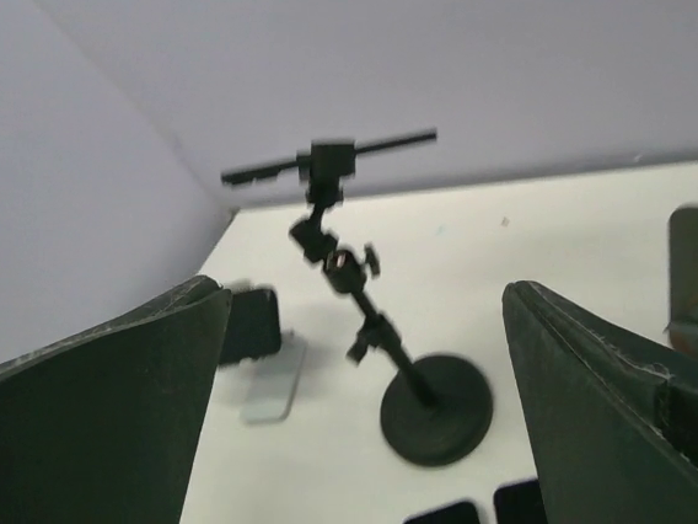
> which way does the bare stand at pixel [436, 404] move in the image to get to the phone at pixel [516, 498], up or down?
down
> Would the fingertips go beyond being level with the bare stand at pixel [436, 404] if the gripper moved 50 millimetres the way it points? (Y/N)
N.
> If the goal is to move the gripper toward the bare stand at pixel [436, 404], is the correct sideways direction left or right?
right
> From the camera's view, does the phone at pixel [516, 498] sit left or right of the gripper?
right
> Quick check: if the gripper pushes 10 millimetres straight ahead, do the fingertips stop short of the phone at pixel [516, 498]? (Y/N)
Y.
